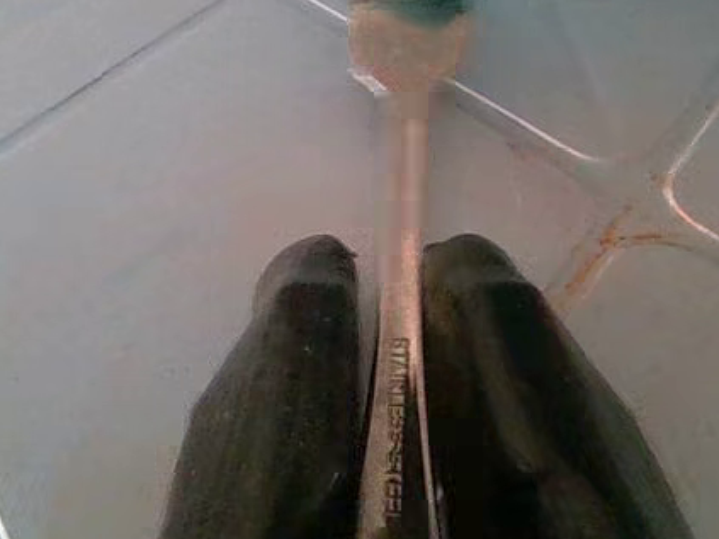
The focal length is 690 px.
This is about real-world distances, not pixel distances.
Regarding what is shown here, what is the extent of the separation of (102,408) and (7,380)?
17 millimetres

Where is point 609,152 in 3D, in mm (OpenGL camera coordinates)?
(44, 21, -121)

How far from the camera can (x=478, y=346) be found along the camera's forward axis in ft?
0.240

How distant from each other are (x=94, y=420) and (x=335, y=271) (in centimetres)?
4.1

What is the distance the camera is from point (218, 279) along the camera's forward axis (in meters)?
0.110

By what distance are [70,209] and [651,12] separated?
12.3 cm

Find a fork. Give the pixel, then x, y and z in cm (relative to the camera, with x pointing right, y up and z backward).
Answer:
(400, 145), at (0.7, 2.3, -12.4)

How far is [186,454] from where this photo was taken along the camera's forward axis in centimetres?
7.9

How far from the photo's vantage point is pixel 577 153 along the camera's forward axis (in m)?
0.122

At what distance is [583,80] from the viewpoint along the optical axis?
13.2 centimetres

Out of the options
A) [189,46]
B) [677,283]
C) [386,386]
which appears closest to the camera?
[386,386]

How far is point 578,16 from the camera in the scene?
0.144 metres

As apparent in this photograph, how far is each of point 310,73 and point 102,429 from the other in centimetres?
8.0

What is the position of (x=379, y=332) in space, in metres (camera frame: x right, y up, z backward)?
(0.003, -0.008, -0.096)

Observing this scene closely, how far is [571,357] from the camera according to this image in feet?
0.252

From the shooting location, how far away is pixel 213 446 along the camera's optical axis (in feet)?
0.217

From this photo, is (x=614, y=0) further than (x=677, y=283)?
Yes

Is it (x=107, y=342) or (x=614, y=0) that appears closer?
(x=107, y=342)
